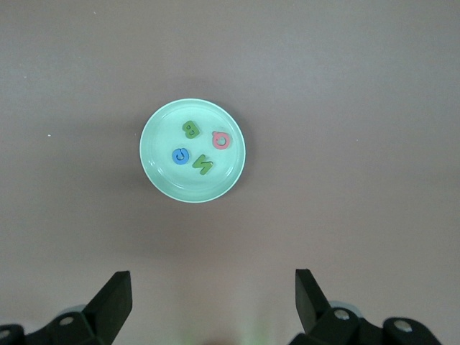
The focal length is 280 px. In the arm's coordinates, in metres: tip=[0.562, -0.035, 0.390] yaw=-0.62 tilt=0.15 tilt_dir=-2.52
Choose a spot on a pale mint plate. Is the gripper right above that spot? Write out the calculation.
Pale mint plate: at (162, 172)
Spot straight below the gripper: (233, 152)
Gap right in the image: about -0.141 m
Gap up in the image: about -0.039 m
Image right, in the arm's axes = (cos(yaw), sin(yaw)) = (cos(-0.62), sin(-0.62)) = (0.814, -0.581)
Image up, in the arm's axes = (-sin(yaw), cos(yaw)) = (0.581, 0.814)
Move = gap right * image right + gap up * image up = -0.141 * (0.814, -0.581) + (-0.039) * (0.581, 0.814) = (-0.137, 0.050) m
Goal = tip + move = (0.562, -0.035) + (-0.137, 0.050) = (0.425, 0.015) m
Distance to move = sqrt((-0.137)^2 + 0.050^2) = 0.146 m
Lined up (within 0.02 m)? 0.146 >= 0.02, so no
